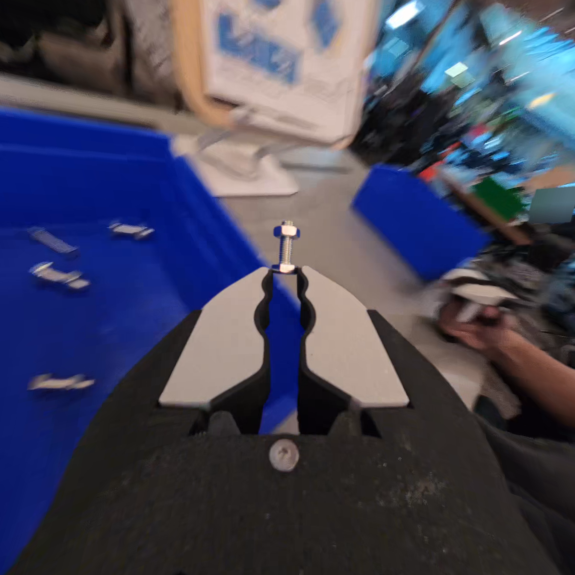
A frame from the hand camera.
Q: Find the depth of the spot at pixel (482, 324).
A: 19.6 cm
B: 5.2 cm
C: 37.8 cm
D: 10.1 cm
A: C
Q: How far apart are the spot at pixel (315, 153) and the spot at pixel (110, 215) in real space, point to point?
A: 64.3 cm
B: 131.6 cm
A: A
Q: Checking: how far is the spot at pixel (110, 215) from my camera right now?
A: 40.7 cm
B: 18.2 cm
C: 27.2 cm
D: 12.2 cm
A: C
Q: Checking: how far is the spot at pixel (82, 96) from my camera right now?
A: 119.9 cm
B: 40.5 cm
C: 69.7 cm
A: B
